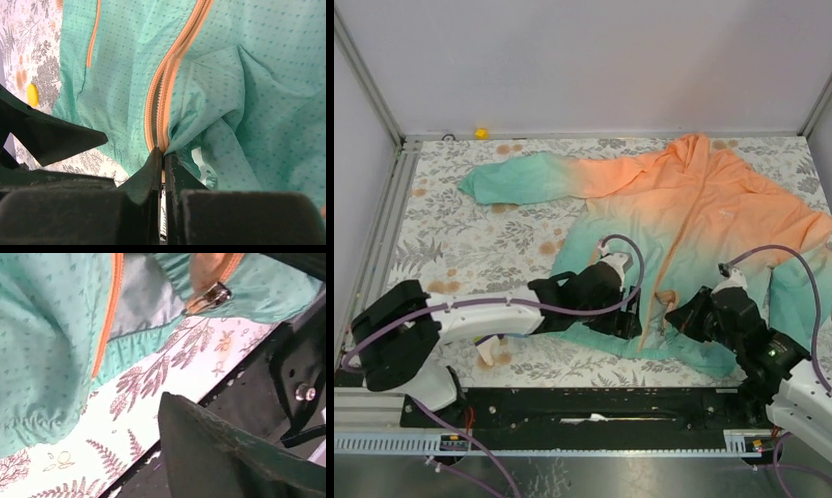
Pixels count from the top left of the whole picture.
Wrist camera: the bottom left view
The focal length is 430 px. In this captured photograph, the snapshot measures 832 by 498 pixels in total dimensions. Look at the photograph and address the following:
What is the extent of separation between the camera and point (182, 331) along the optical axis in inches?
10.27

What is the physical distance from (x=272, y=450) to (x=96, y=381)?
13.6 centimetres

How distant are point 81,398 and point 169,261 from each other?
0.240ft

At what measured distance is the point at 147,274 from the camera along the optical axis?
0.219 meters

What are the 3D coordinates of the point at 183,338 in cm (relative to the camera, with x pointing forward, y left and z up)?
(26.3, -1.1, 2.2)

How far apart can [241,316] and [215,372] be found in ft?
0.197

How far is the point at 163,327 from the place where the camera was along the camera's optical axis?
23.1 centimetres

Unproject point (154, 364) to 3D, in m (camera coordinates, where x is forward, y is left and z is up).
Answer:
(0.253, 0.006, 0.007)

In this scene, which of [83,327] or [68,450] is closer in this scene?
[83,327]

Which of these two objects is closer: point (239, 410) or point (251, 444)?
point (251, 444)

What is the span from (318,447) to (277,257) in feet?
0.873

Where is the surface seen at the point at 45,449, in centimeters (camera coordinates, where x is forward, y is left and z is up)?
(21.8, 6.1, -3.9)

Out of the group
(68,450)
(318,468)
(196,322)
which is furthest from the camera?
(196,322)

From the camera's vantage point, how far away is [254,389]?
0.318 metres

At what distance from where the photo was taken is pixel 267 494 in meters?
0.077

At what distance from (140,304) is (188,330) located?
51 millimetres

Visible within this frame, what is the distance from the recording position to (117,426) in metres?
0.246

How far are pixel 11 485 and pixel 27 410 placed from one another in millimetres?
50

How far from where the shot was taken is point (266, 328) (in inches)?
12.35

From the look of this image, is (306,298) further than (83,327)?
Yes

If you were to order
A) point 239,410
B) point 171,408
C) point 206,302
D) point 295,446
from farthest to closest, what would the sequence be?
point 295,446 > point 239,410 > point 206,302 > point 171,408

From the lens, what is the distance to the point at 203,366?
28.1 centimetres

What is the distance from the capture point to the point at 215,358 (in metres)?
0.287
